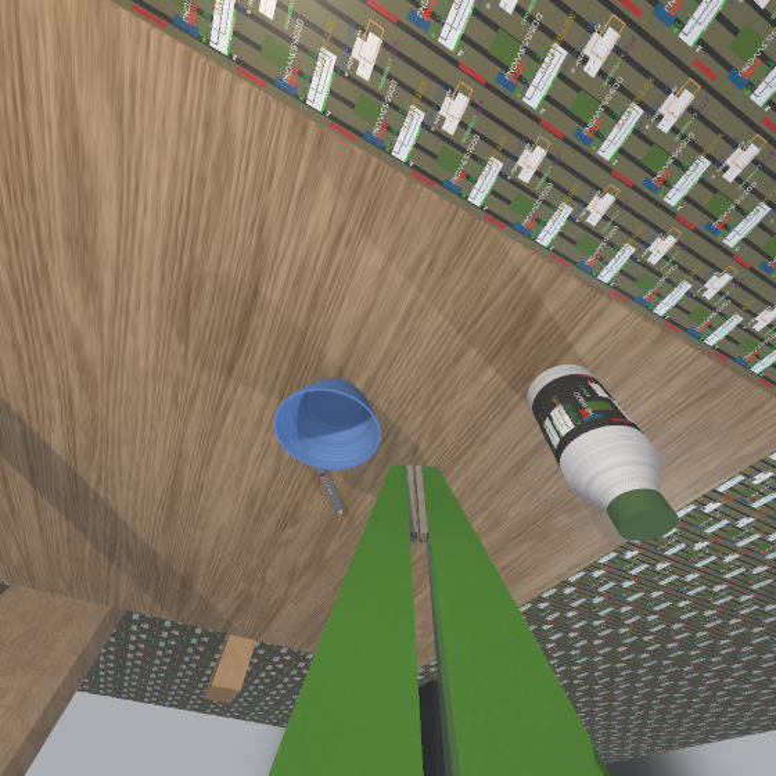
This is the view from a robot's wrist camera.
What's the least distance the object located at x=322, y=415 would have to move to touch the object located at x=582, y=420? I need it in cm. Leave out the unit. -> 13
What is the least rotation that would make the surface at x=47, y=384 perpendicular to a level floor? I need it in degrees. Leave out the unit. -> 90
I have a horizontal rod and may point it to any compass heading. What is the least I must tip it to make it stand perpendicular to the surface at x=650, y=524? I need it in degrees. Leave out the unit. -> 90
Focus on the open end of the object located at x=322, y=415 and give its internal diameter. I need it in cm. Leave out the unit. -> 8
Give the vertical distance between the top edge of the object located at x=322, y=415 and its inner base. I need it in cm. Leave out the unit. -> 4
